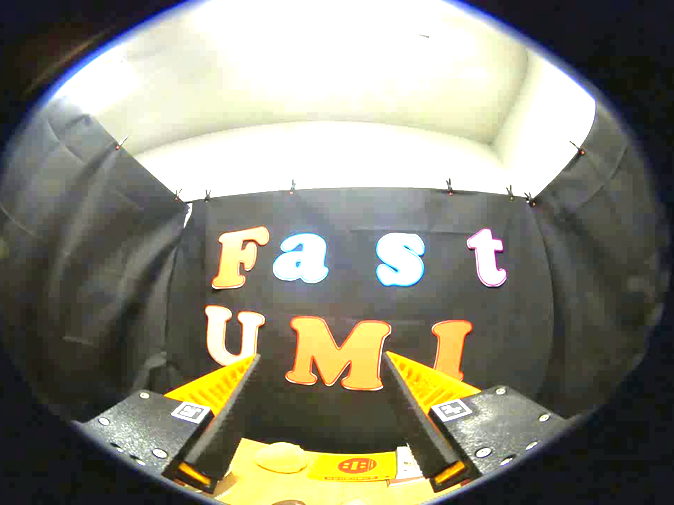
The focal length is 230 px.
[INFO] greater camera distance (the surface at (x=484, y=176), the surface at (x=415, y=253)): The surface at (x=484, y=176)
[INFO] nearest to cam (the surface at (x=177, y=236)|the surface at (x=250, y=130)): The surface at (x=177, y=236)
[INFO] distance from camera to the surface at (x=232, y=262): 101 cm
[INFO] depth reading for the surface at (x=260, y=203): 117 cm
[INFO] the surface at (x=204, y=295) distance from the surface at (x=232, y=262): 24 cm
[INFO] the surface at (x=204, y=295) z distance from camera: 96 cm
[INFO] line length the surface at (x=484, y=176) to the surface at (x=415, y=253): 147 cm
